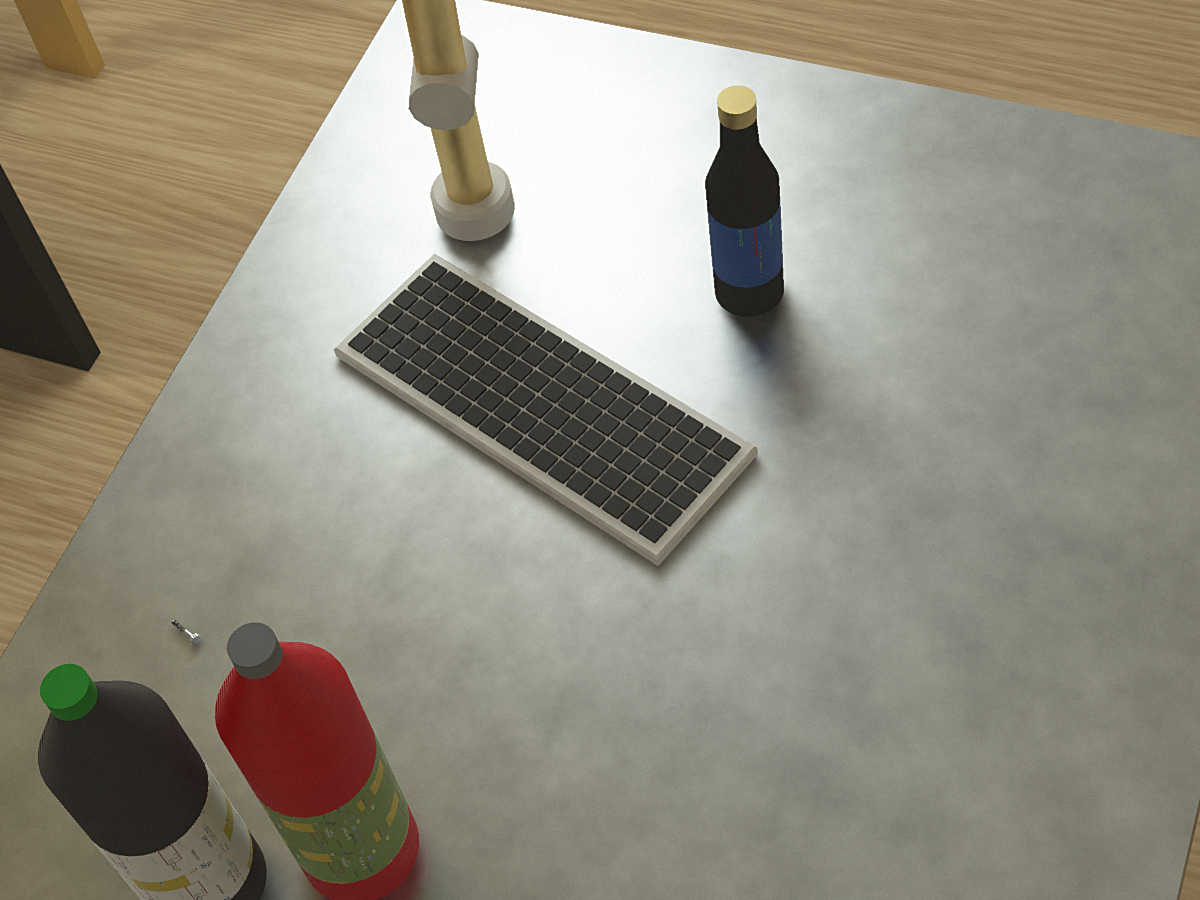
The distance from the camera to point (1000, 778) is one hundred thirty-eight centimetres.
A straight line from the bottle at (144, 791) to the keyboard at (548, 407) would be fifty-two centimetres long.
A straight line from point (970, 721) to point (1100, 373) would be thirty-four centimetres long.
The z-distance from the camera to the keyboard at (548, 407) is one hundred fifty-eight centimetres.
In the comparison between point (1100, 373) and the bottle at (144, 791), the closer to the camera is the bottle at (144, 791).
